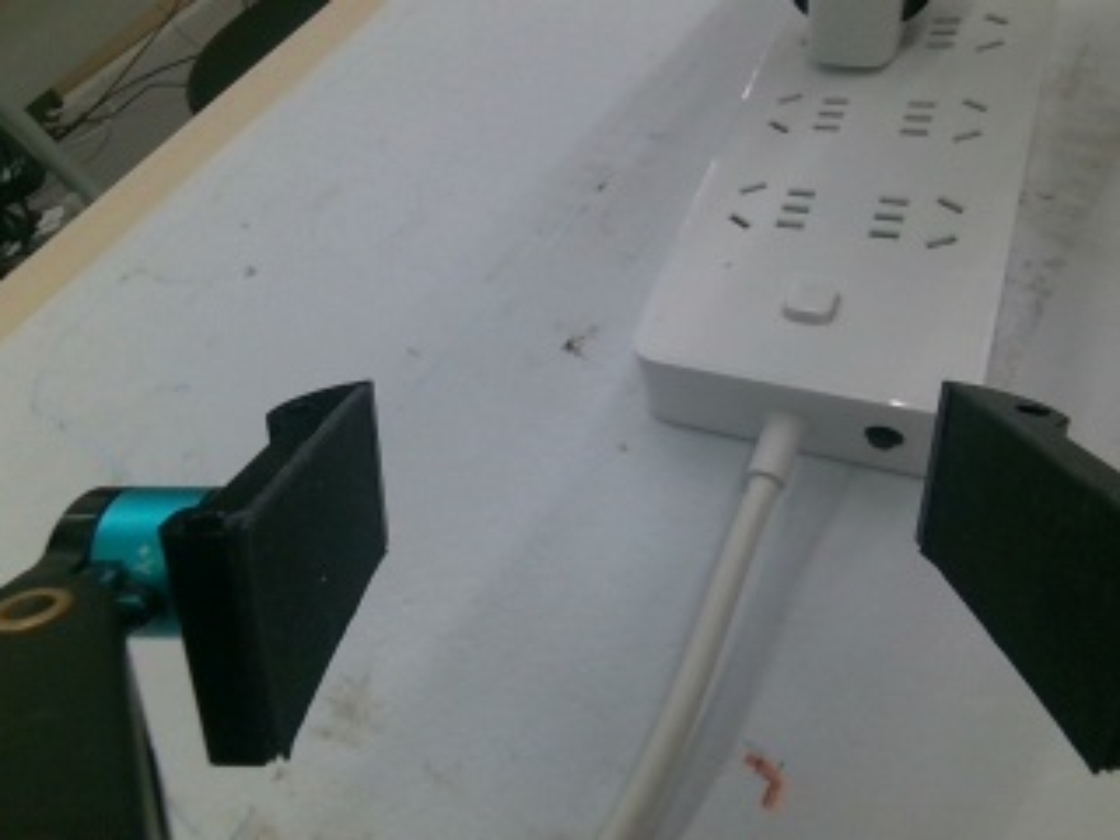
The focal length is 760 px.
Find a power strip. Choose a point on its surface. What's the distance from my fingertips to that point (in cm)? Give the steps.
Where the fingertips would meet: pixel (649, 470), depth ≈ 11.4 cm
Power strip: pixel (824, 306), depth ≈ 19.1 cm
Forward = object depth - fingertip depth = 19.1 - 11.4 = 7.7 cm
Right of the fingertips ≈ 5.1 cm
Down from the fingertips ≈ -3.6 cm
Total distance = √(forward² + right² + down²) = √(7.7² + 5.1² + (-3.6)²) = 9.9 cm
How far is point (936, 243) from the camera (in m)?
0.197
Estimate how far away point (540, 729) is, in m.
0.183
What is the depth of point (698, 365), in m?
0.194
